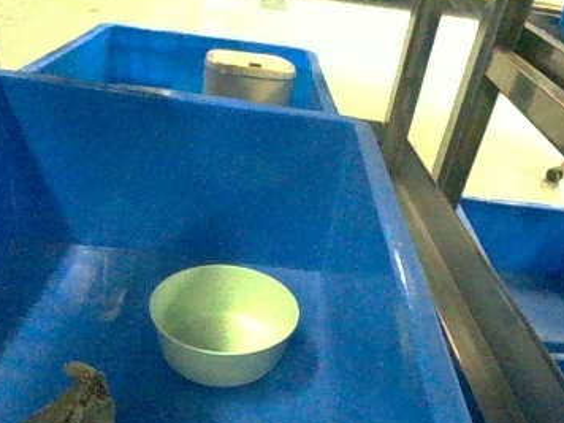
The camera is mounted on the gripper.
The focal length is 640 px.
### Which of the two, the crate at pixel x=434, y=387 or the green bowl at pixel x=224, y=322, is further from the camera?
the green bowl

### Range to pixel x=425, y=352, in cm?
30 centimeters

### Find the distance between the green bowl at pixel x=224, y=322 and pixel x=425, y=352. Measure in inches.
11 inches

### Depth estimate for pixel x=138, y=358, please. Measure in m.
0.52 meters

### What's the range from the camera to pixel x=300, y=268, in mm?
670 millimeters

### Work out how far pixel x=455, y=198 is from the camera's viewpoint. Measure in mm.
1070 millimeters

